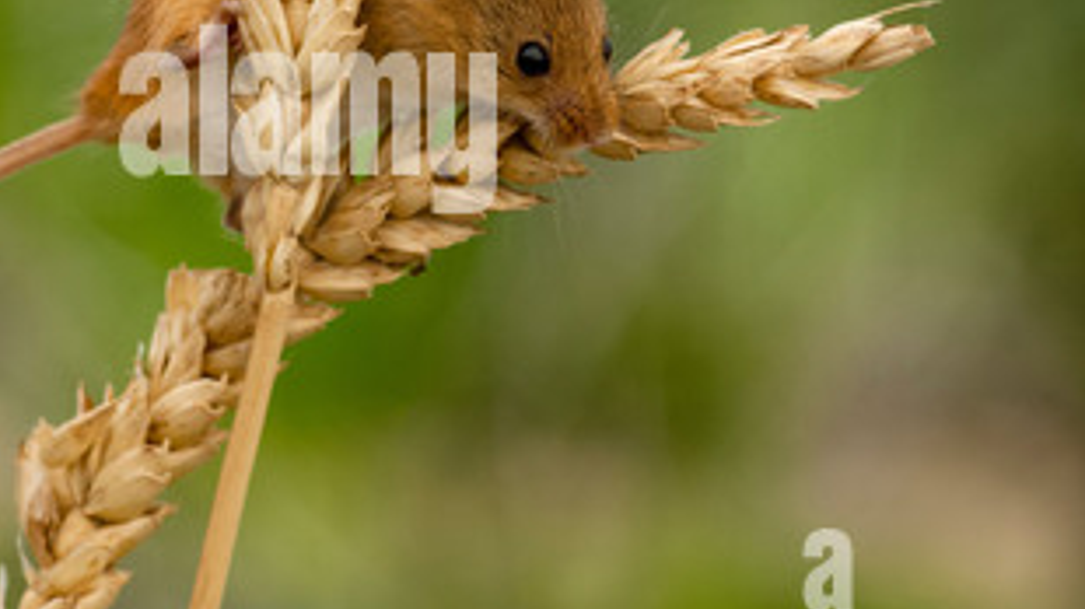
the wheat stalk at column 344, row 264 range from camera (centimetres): 20
